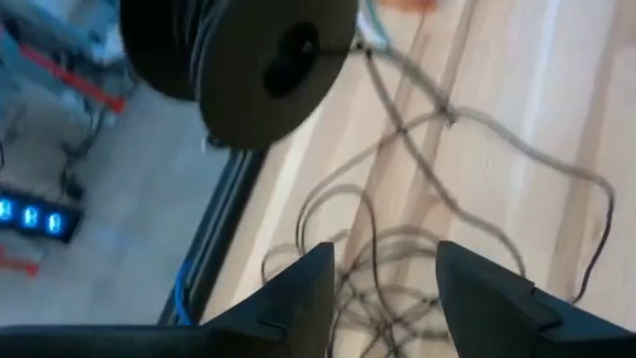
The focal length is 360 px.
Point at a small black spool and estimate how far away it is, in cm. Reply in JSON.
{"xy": [224, 54], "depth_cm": 8.7}
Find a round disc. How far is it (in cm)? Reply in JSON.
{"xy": [158, 64], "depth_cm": 10.8}
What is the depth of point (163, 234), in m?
1.801
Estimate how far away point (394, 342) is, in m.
0.267
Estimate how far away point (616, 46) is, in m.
0.271
